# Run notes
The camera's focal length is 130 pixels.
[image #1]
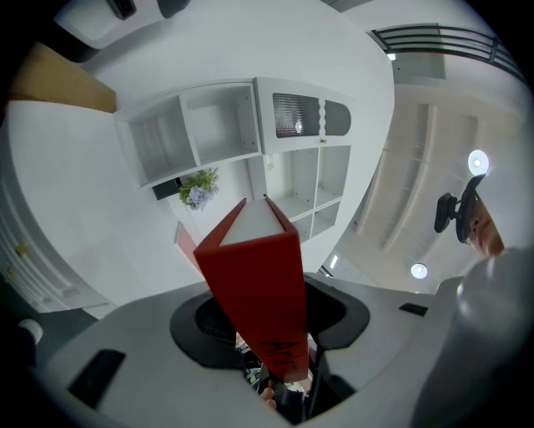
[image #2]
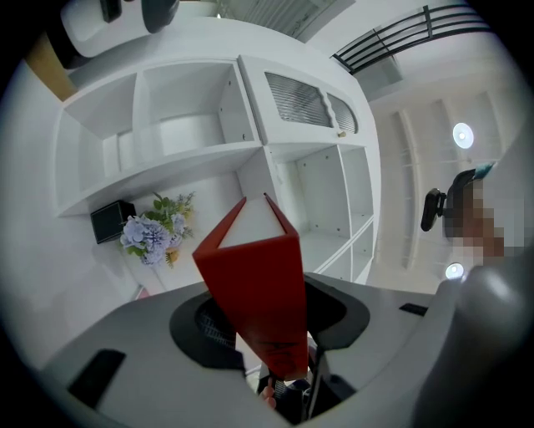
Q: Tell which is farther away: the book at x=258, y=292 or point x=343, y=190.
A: That's point x=343, y=190.
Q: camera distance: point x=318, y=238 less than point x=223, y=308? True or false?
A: False
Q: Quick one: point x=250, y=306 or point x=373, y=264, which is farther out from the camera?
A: Point x=373, y=264, I'd say.
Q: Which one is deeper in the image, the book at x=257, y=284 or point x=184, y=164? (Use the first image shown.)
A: I think point x=184, y=164.
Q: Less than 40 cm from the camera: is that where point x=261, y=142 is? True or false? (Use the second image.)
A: True
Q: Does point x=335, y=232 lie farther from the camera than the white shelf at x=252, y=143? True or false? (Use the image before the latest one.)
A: True
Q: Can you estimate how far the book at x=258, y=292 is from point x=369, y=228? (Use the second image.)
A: ~87.4 cm
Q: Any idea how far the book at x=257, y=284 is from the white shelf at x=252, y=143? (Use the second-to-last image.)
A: Best guess: 57.5 cm.
